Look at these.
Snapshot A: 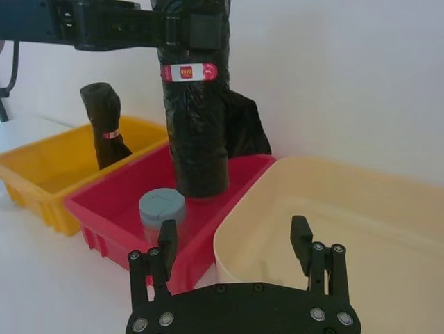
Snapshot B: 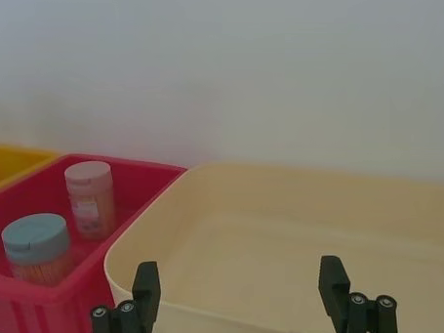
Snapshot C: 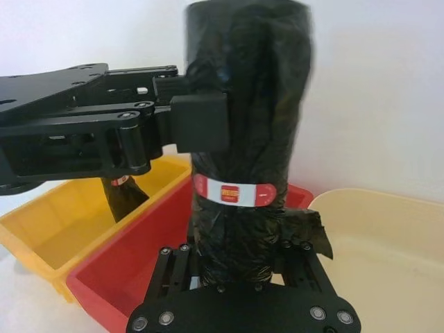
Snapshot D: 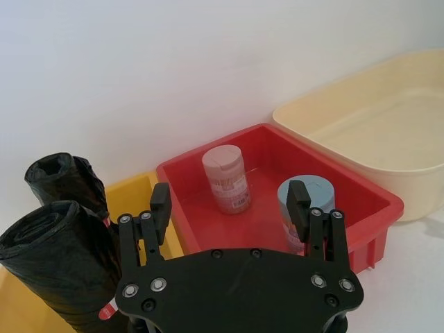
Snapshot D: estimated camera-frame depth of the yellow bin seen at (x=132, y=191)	38.3 centimetres
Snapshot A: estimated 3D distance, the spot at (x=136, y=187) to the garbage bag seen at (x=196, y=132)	26.1 centimetres
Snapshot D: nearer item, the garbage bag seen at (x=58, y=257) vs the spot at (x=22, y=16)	The garbage bag seen at (x=58, y=257)
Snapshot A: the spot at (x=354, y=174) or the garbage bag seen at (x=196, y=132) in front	The garbage bag seen at (x=196, y=132)
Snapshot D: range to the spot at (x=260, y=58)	42.7 centimetres
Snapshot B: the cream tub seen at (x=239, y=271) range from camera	39.7 centimetres
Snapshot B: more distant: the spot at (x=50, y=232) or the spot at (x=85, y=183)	The spot at (x=85, y=183)
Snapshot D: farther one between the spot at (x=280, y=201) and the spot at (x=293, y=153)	The spot at (x=293, y=153)
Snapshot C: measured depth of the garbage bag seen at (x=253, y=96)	8.6 centimetres
